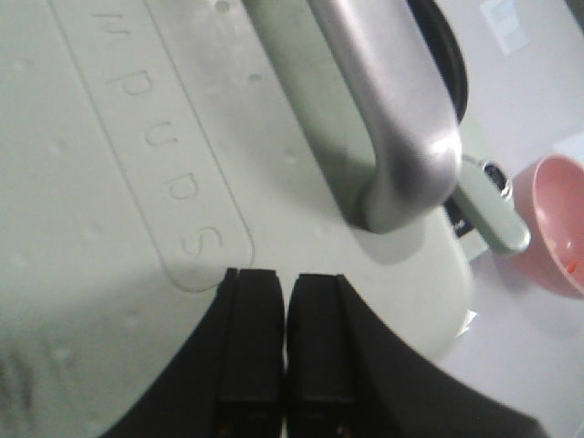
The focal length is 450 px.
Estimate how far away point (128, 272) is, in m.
0.132
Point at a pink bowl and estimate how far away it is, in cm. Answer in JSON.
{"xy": [548, 189], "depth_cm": 43.2}
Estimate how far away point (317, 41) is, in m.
0.173
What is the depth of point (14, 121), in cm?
13.0
